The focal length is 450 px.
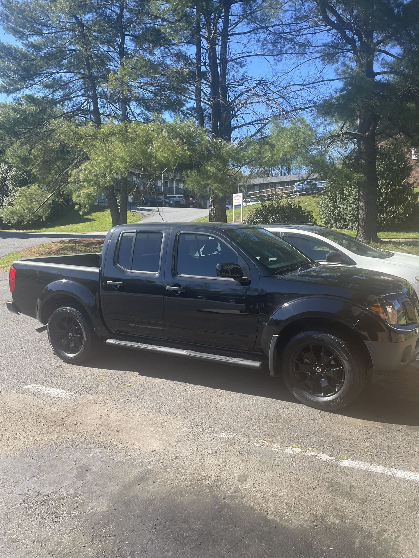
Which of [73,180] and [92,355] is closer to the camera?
[92,355]

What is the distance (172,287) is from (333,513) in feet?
9.17

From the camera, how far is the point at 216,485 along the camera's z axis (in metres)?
3.17

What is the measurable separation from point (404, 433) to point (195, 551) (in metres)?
2.17

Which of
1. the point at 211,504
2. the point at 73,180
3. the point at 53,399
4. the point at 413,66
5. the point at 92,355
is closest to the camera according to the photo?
the point at 211,504

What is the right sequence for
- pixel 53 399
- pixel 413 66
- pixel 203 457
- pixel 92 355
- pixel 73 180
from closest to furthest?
pixel 203 457, pixel 53 399, pixel 92 355, pixel 413 66, pixel 73 180

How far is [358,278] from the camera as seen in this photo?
451 centimetres

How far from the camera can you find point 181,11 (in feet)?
45.0

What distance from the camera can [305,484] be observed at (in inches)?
125

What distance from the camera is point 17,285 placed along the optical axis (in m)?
6.08

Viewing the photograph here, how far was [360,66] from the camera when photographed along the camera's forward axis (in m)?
13.4

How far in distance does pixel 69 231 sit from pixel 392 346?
26.9 metres

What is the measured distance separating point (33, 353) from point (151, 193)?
1024 centimetres

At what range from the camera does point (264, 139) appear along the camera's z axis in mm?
12828

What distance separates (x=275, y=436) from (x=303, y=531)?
1.16m

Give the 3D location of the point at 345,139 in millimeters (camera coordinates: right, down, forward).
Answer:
(4837, -4960, 15922)

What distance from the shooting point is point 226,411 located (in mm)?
4336

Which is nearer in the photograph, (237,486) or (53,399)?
(237,486)

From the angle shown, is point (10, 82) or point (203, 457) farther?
point (10, 82)

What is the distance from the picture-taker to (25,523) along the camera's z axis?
2.81 meters

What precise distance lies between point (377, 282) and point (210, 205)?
12.1 metres

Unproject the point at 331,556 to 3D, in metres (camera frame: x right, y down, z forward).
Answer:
(0.67, 1.54, 2.48)

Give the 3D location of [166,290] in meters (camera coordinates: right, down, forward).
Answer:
(-0.48, 0.13, 5.00)
